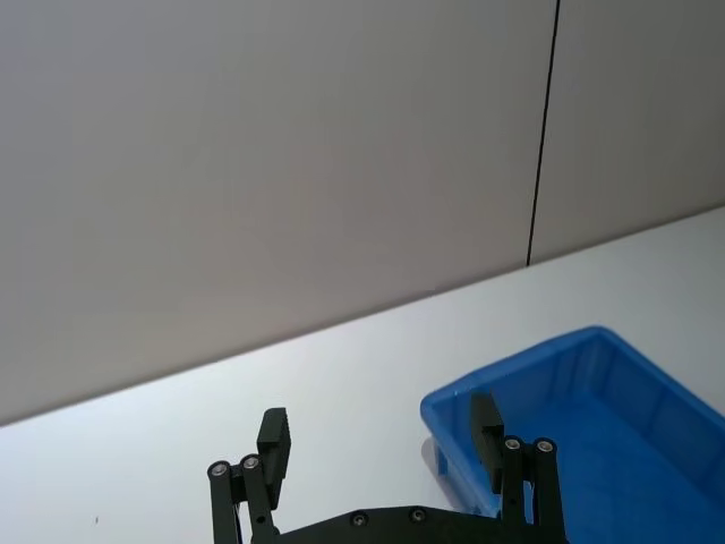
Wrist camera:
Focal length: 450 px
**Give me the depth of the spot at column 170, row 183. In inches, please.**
14.6 in.

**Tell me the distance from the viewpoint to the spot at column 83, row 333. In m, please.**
0.407 m.

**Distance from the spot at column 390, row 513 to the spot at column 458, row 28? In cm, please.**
39.2 cm.

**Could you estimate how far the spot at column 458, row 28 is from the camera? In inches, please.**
15.3 in.

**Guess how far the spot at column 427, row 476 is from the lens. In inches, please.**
13.8 in.

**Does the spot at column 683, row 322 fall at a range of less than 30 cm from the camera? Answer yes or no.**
No.

